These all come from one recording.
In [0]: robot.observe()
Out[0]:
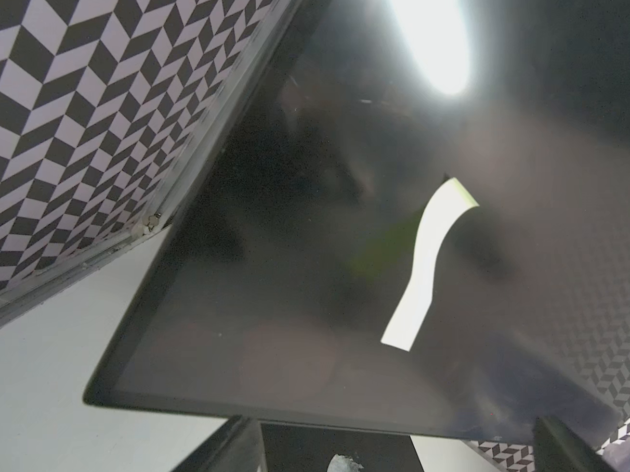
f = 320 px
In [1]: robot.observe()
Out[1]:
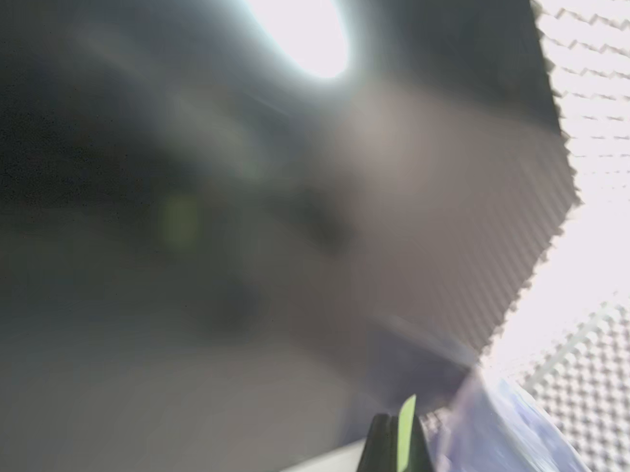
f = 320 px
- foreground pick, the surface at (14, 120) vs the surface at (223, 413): The surface at (14, 120).
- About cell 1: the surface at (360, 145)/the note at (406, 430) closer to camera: The note at (406, 430).
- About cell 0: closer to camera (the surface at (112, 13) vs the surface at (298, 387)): The surface at (298, 387).
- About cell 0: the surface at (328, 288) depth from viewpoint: 145 mm.
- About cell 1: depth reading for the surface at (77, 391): 129 mm.
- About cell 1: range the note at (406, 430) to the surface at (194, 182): 95 mm.
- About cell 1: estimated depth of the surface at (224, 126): 111 mm.
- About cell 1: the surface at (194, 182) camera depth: 116 mm.
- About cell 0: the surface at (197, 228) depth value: 117 mm.
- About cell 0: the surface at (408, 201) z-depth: 134 mm.
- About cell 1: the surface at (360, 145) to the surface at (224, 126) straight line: 64 mm.
